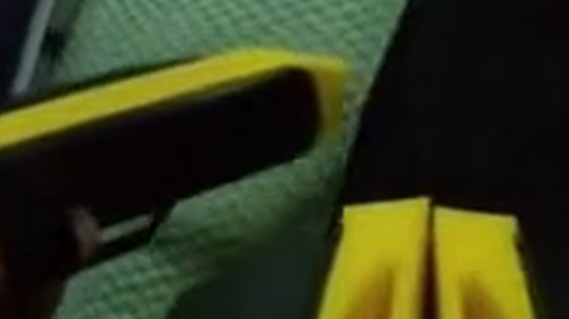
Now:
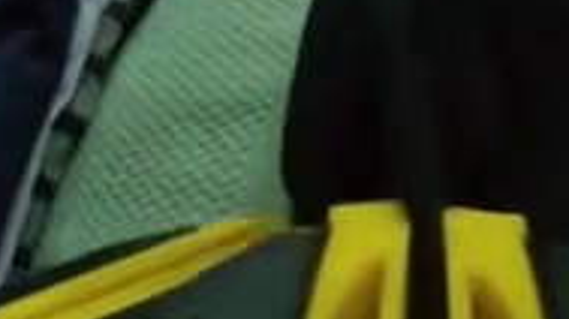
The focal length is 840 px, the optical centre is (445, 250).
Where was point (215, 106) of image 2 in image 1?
out of view
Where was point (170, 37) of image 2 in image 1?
out of view
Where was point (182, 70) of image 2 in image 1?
out of view
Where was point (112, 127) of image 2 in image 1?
out of view
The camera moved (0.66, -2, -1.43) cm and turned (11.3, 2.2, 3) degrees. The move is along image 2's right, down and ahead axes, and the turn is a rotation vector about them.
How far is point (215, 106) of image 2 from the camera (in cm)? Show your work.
Match in image 1: out of view, so can't triangulate
Estimated depth ~ 36.1 cm
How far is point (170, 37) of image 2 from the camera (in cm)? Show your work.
Match in image 1: out of view, so can't triangulate
Estimated depth ~ 40.6 cm
